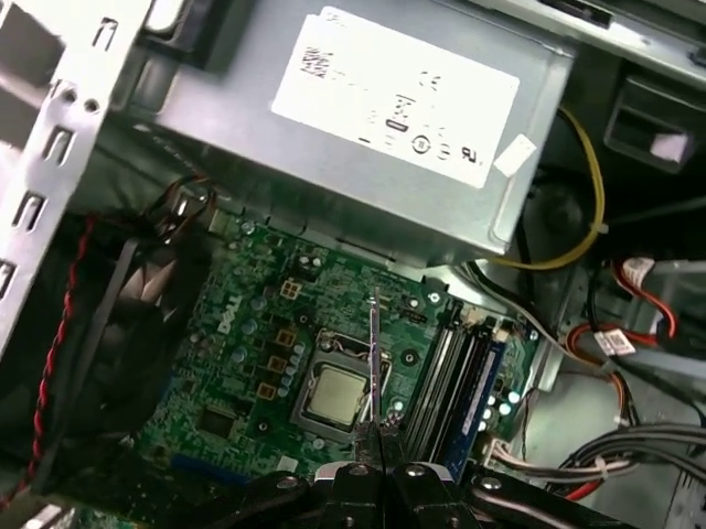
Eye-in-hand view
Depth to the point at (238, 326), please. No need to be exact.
The point at (238, 326) sits 29 cm from the camera.
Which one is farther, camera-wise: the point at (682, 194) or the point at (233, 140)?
Between the point at (682, 194) and the point at (233, 140), the more distant from the lens is the point at (682, 194).
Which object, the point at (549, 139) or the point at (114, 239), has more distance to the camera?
As for the point at (549, 139) and the point at (114, 239), the farther away is the point at (549, 139).
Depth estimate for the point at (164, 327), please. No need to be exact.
The point at (164, 327) lies at roughly 22 cm from the camera.
